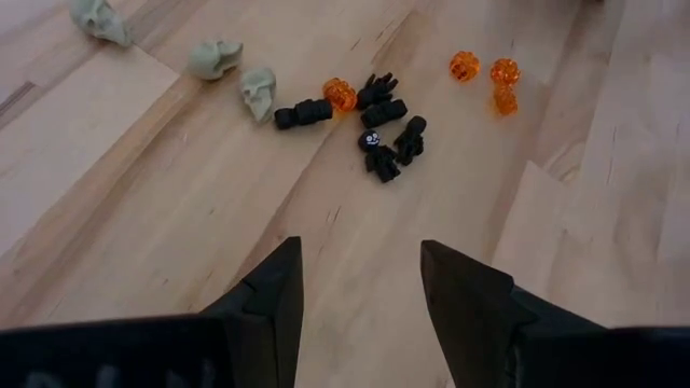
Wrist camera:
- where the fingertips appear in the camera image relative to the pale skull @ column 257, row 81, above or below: below
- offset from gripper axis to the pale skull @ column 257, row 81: left by 6.4 centimeters, up by 4.9 centimeters
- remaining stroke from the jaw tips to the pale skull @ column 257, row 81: 11.9 centimeters
